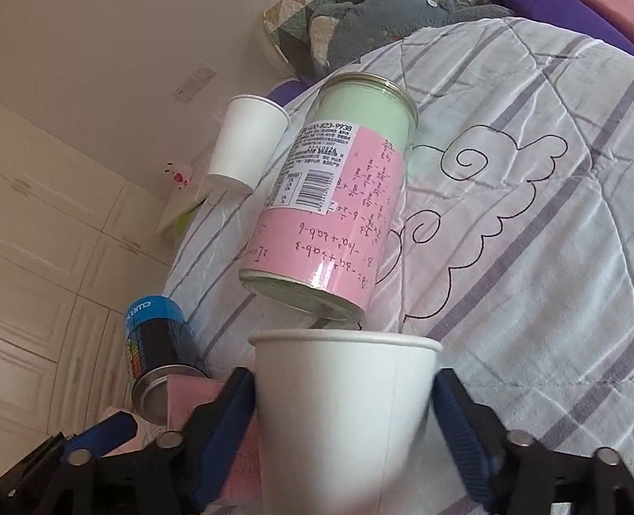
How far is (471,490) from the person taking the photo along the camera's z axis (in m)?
0.06

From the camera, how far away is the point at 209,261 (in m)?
0.34

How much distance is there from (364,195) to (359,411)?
9.8 cm

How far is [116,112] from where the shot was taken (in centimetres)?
136.8

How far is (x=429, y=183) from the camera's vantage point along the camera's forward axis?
0.588ft

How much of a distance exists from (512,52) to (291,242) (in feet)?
0.70

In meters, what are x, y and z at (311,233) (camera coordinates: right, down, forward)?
(-0.002, -0.010, 0.141)

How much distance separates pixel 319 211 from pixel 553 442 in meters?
0.13

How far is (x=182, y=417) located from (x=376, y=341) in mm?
125

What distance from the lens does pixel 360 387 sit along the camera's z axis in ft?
0.28

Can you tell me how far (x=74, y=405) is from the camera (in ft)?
4.29

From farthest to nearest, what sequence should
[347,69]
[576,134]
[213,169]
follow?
[347,69] > [213,169] > [576,134]

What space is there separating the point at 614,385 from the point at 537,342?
0.120 ft

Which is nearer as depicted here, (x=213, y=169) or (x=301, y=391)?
(x=301, y=391)

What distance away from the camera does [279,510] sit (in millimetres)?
87

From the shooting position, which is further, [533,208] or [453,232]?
[453,232]

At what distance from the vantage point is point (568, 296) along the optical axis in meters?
0.10

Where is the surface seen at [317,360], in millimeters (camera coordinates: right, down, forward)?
(0, 29, 90)

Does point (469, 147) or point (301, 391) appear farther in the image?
point (469, 147)

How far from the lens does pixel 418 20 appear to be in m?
0.60

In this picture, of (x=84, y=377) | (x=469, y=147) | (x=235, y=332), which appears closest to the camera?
(x=469, y=147)

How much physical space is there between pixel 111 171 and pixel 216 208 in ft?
6.20

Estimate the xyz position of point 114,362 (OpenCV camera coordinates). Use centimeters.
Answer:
(-116.9, 56.2, 156.9)
